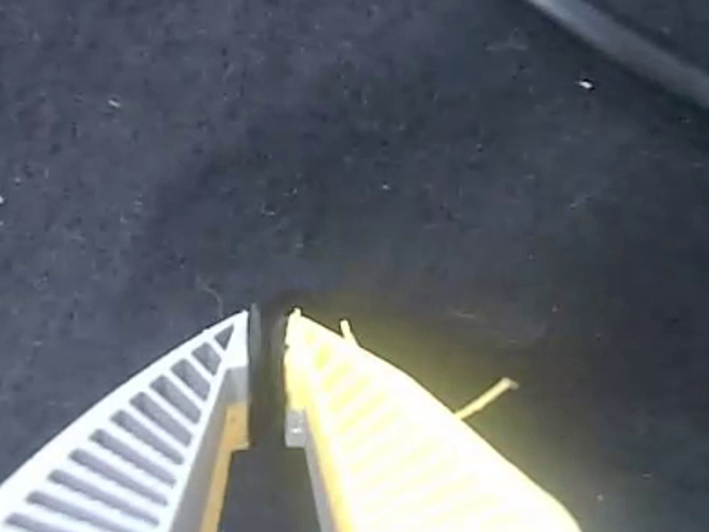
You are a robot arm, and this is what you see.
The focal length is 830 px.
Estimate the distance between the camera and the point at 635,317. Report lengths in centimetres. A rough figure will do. Roughly 12 centimeters from the viewpoint.
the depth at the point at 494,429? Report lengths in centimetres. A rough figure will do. The point at 494,429 sits about 13 centimeters away.
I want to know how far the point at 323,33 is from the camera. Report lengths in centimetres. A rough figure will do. It's roughly 12 centimeters from the lens.
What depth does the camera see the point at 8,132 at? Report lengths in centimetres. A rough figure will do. Somewhere near 12 centimeters.
